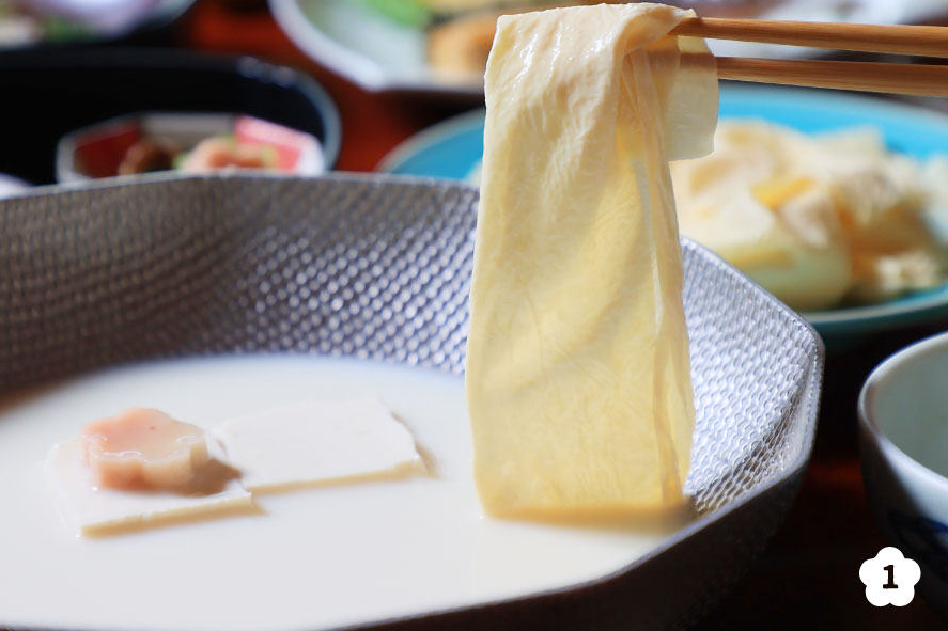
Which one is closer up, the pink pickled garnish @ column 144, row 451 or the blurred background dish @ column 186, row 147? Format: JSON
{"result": "pink pickled garnish"}
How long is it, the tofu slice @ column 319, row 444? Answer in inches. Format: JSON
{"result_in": 2.0}
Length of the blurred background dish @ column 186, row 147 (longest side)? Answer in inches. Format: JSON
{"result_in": 3.6}
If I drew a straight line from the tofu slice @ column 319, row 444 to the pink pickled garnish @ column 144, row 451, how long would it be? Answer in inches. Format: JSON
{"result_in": 1.8}
